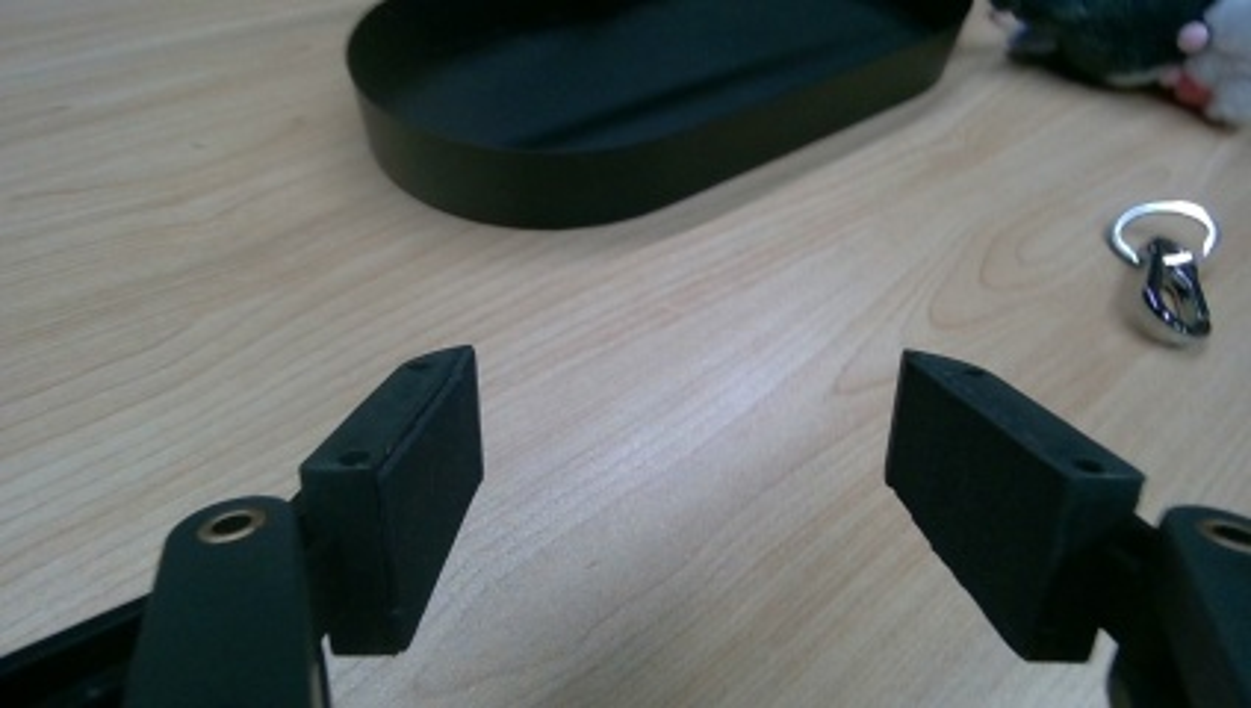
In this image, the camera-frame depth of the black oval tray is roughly 27 cm.
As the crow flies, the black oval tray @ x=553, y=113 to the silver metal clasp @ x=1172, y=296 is 23 cm.
